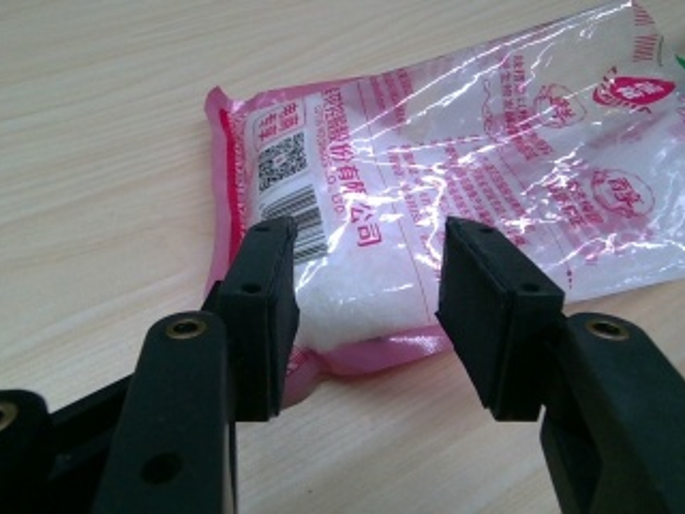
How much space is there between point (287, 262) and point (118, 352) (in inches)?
3.81

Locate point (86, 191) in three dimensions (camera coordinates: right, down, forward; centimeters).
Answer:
(-11.6, -3.0, 20.9)

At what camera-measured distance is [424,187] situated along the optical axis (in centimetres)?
16.1

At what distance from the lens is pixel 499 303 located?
79 millimetres

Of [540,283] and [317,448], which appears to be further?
[317,448]

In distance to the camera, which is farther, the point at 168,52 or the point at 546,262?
the point at 168,52

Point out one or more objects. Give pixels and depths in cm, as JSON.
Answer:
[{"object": "pink bag", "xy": [484, 180], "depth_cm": 16.3}]

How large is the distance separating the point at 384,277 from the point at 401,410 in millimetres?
46

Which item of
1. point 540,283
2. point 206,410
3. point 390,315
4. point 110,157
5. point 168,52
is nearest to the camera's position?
point 206,410

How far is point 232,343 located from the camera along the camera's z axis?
3.13 inches

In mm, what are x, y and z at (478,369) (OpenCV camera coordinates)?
(26, 22, 90)

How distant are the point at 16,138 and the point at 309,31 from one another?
7.18 inches

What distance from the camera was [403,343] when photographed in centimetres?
14.6

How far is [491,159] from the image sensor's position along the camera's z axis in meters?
0.168

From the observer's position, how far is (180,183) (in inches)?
8.41

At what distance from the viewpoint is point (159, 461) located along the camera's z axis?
0.051 m

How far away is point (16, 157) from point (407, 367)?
20.9 centimetres

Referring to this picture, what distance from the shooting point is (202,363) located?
0.066 metres
